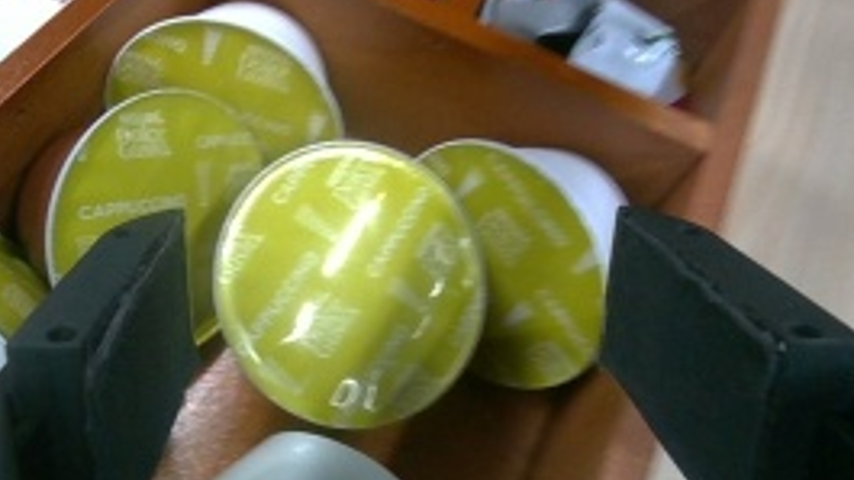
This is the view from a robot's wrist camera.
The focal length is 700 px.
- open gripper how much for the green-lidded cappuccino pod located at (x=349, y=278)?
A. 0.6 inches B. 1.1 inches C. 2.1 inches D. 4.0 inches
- C.
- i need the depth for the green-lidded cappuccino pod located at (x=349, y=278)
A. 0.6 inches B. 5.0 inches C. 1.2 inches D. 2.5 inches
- B.
